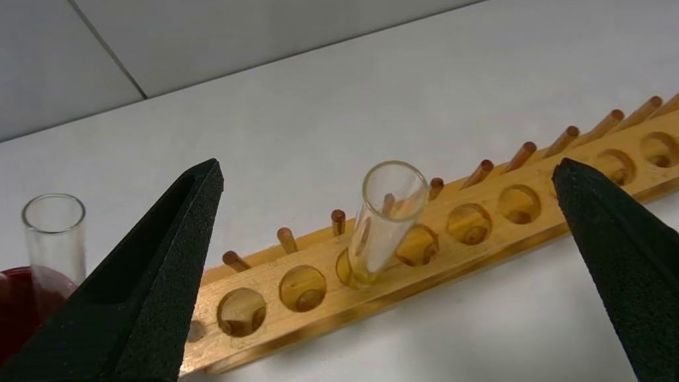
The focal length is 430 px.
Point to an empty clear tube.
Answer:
[52, 236]

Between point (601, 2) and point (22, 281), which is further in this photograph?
point (601, 2)

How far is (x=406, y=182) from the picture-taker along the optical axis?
0.389 ft

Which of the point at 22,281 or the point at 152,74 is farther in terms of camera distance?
the point at 152,74

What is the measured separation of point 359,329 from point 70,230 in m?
0.183

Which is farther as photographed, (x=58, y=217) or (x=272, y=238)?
(x=272, y=238)

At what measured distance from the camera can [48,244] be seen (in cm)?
15.1

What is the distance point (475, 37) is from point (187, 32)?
0.237m

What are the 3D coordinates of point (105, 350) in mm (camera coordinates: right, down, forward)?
(-36, 25, 68)

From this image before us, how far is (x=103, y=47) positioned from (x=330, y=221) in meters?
0.197

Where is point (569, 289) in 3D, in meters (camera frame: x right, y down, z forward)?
(0.157, 0.067, 0.285)

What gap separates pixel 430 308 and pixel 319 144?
0.476 ft

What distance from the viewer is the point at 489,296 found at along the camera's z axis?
285 mm

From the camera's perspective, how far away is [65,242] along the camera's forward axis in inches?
6.08

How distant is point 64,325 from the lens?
0.236ft

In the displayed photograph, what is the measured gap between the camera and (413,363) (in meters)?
0.271

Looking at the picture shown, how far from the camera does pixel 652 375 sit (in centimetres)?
8.0

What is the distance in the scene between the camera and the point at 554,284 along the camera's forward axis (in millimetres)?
286
